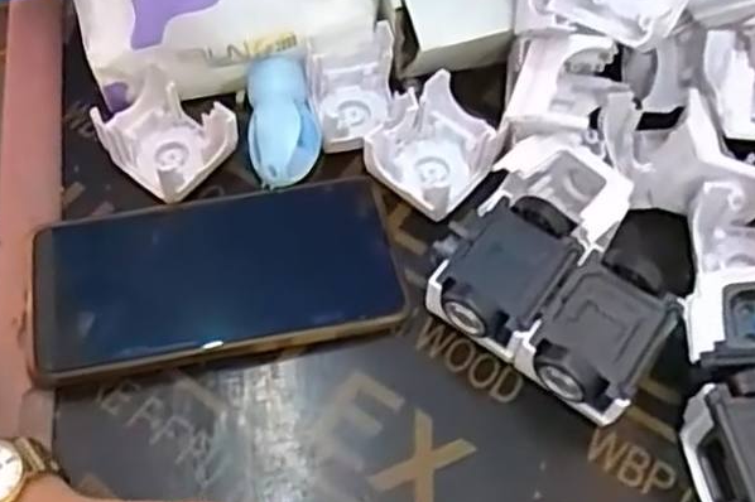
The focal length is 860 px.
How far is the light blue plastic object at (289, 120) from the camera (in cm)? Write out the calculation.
Edge pixels: (265, 56), (292, 185)
Real size across the line of sight ≈ 6.5 cm
Size in the image = √((292 - 265)² + (185 - 56)²) = 132 px
Depth = focal length × real size / size in the image = 860 × 6.5 / 132 = 42.3 cm
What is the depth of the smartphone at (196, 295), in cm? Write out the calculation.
Edge pixels: (32, 309), (391, 248)
Real size across the line of sight ≈ 16.4 cm
Size in the image = √((391 - 32)² + (309 - 248)²) = 364 px
Depth = focal length × real size / size in the image = 860 × 16.4 / 364 = 38.7 cm
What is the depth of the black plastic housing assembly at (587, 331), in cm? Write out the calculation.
Edge pixels: (634, 283), (559, 399)
Real size across the line of sight ≈ 5.6 cm
Size in the image = √((634 - 559)² + (399 - 283)²) = 138 px
Depth = focal length × real size / size in the image = 860 × 5.6 / 138 = 34.9 cm
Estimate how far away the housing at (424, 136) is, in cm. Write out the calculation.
Edge pixels: (450, 75), (369, 173)
Real size across the line of sight ≈ 6.0 cm
Size in the image = √((450 - 369)² + (173 - 75)²) = 127 px
Depth = focal length × real size / size in the image = 860 × 6.0 / 127 = 40.6 cm
